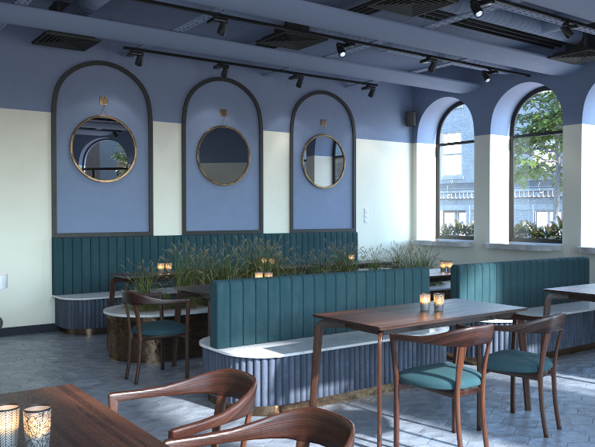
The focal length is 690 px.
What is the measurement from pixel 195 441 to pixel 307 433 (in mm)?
371

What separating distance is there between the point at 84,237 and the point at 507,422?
19.4ft

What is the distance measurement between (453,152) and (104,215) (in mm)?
6067

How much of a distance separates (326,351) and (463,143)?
24.4 ft

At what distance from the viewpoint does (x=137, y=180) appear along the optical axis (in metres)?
9.18

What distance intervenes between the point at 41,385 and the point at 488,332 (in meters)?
3.85

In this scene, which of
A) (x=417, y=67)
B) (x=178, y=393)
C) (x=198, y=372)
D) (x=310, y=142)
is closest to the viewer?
(x=178, y=393)

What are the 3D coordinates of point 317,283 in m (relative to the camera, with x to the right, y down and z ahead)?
(0.16, 0.49, 5.57)

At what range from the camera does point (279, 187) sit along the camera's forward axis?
10435 millimetres

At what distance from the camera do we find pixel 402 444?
428cm

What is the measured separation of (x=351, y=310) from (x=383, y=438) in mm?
909

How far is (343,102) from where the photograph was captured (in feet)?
36.4

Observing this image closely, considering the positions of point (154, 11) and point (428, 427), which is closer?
point (428, 427)

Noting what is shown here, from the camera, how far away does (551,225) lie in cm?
1025

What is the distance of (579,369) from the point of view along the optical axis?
20.5 feet

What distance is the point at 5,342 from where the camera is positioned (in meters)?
7.86

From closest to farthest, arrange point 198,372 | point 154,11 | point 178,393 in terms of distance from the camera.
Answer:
1. point 178,393
2. point 198,372
3. point 154,11

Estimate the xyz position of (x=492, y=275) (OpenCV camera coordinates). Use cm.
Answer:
(195, 52, 680)

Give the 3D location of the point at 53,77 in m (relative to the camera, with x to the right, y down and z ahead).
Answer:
(-2.97, -1.79, 8.56)

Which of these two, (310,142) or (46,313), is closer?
(46,313)

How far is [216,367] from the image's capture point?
16.8 feet

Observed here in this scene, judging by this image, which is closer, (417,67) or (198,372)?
(198,372)

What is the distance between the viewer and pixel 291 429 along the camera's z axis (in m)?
2.33
